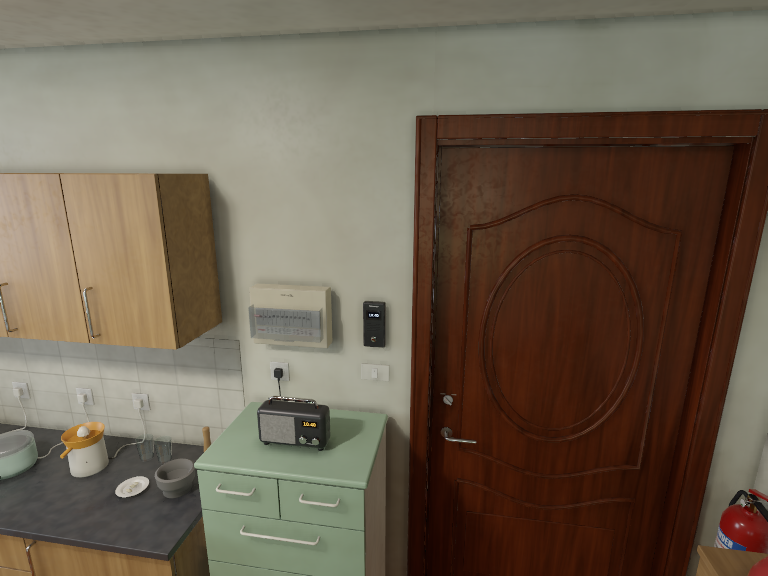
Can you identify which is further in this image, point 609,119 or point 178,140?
point 178,140

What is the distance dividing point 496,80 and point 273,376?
1452mm

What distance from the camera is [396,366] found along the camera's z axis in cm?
180.5

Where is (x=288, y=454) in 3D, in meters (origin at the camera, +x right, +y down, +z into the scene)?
(-0.343, 0.598, 1.570)

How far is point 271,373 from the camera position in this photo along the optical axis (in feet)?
6.240

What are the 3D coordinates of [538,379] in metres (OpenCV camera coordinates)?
(0.636, 0.377, 1.798)

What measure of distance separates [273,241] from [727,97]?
64.15 inches

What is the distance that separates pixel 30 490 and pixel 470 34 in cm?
240.9

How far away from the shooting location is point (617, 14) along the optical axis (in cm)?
135.2

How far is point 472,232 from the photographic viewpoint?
5.551 feet

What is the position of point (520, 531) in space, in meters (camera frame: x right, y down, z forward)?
(0.620, 1.107, 1.986)

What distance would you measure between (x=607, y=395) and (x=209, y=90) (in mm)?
1961

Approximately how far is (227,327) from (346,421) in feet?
2.143

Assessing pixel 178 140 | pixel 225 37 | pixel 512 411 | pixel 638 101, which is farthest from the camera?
pixel 512 411

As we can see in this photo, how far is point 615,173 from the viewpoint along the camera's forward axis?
61.39 inches

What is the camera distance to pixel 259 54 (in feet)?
5.202

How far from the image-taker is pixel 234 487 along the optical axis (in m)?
1.518

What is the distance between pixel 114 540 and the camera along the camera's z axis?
1.526m

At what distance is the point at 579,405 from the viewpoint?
70.74 inches

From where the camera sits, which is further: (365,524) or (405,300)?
(405,300)

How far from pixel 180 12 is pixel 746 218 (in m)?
1.927

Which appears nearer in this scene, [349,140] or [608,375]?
[349,140]

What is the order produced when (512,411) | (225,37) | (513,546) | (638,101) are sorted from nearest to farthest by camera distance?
1. (638,101)
2. (225,37)
3. (512,411)
4. (513,546)
